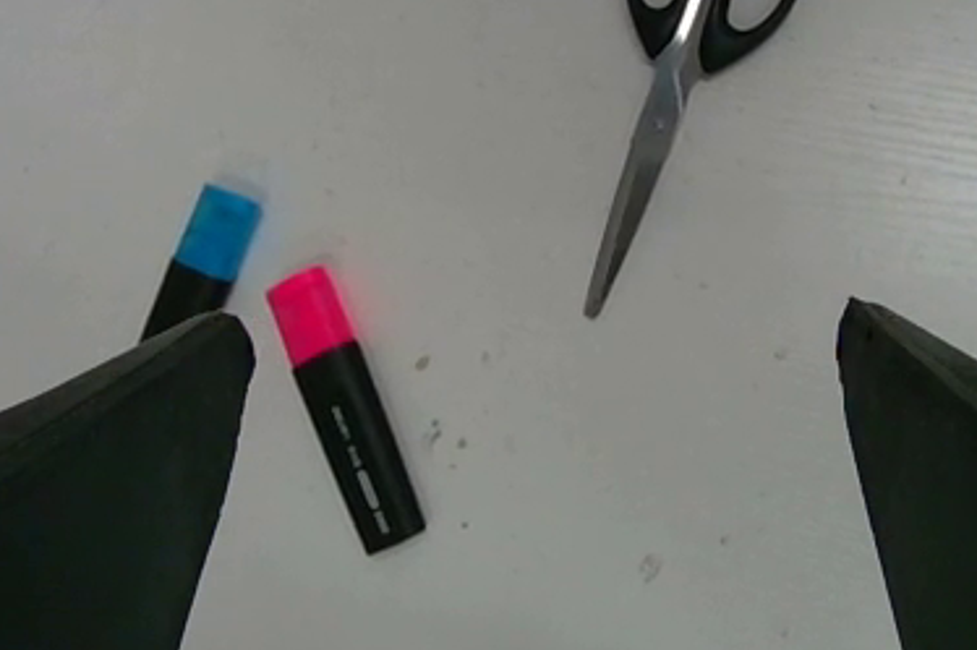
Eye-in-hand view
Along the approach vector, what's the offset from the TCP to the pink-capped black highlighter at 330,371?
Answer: 11.0cm.
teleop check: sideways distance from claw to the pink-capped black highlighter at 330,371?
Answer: 8.3cm left.
